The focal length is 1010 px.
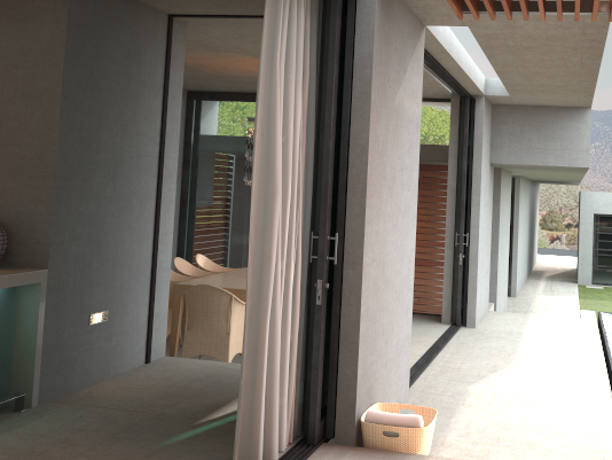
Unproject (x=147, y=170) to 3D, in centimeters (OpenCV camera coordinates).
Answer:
(-131, -49, 839)

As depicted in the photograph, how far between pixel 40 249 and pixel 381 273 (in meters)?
2.32

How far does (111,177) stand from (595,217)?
2502 centimetres

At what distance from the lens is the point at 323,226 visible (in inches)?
247

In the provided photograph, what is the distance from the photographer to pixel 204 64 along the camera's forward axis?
12.3m

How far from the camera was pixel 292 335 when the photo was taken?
6.26m

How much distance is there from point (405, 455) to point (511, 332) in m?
8.26

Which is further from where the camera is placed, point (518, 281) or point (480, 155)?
point (518, 281)

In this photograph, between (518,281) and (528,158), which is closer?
(528,158)

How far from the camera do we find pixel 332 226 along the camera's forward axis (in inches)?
257

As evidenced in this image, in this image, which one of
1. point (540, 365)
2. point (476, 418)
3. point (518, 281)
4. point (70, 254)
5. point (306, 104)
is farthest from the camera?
point (518, 281)

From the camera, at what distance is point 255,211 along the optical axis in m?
5.75

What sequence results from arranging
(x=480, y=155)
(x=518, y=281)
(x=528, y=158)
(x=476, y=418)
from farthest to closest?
(x=518, y=281) → (x=528, y=158) → (x=480, y=155) → (x=476, y=418)

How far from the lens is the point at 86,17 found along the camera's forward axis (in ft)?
23.4

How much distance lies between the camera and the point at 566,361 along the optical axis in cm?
1196

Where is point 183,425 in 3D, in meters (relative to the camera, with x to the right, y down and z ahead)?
(-0.78, 1.22, 6.68)

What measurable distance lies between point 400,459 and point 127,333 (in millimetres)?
2925

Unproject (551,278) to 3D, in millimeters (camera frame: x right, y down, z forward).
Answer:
(7753, 1491, 32331)

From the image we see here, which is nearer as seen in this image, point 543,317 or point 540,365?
point 540,365

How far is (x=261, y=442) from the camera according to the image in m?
5.81

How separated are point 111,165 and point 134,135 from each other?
46 centimetres

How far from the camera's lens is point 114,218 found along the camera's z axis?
310 inches

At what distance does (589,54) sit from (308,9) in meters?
4.35
